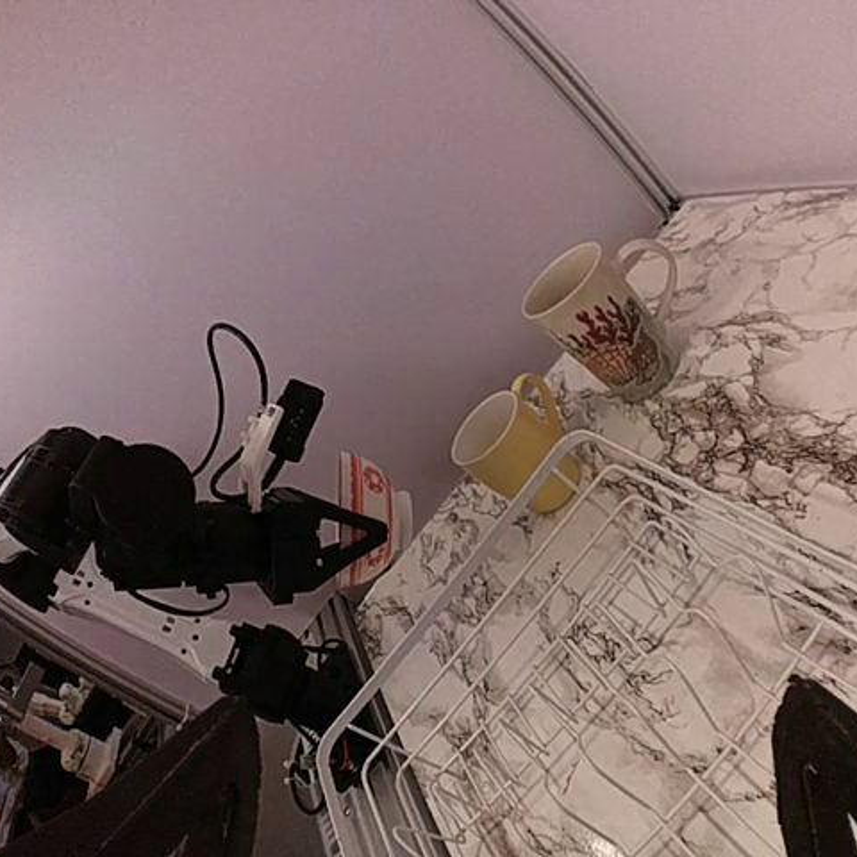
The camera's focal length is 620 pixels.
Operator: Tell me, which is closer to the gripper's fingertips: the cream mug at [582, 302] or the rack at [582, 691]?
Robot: the rack
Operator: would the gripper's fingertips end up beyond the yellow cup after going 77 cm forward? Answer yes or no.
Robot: yes
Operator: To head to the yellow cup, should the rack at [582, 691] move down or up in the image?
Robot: up
